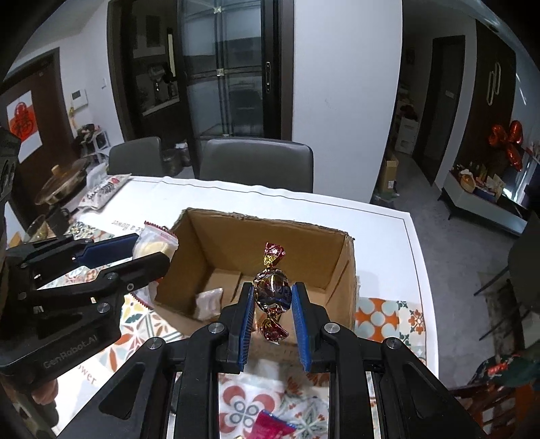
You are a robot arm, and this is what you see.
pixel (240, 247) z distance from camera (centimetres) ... 32
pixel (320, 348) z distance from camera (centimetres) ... 7
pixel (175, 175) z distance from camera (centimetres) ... 210
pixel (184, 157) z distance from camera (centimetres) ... 214
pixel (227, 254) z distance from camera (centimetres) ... 34
